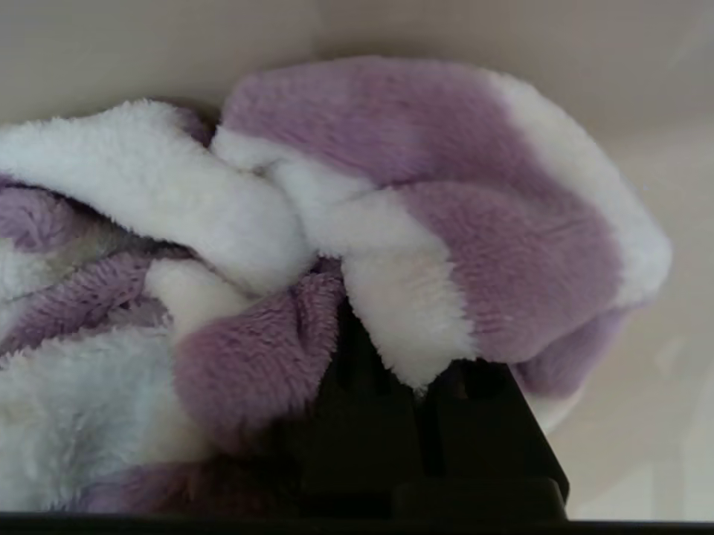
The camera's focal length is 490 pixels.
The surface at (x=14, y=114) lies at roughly 5.5 inches from the camera.
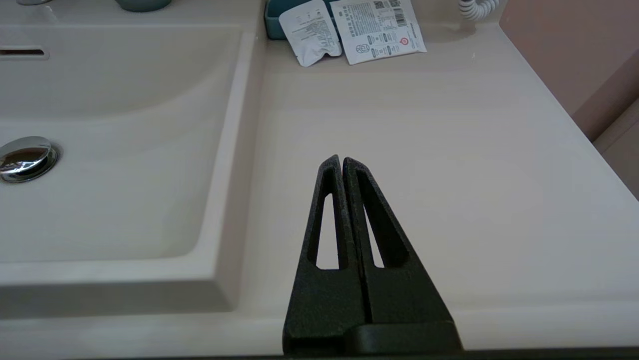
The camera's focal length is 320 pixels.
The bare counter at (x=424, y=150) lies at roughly 13.5 inches from the camera.
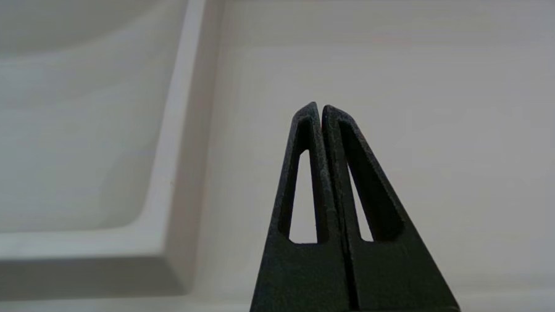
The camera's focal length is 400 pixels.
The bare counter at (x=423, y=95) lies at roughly 13.3 inches from the camera.
